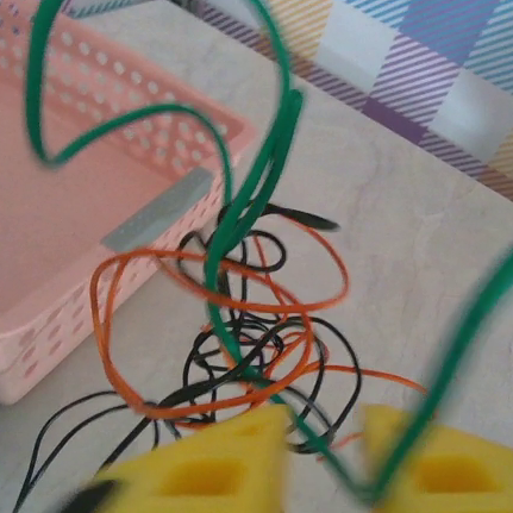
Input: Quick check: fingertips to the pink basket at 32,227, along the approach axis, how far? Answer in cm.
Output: 20.9 centimetres
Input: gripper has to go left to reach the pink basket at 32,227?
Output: yep
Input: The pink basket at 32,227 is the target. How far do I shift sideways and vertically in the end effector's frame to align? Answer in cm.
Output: 18.6 centimetres to the left, 4.5 centimetres down
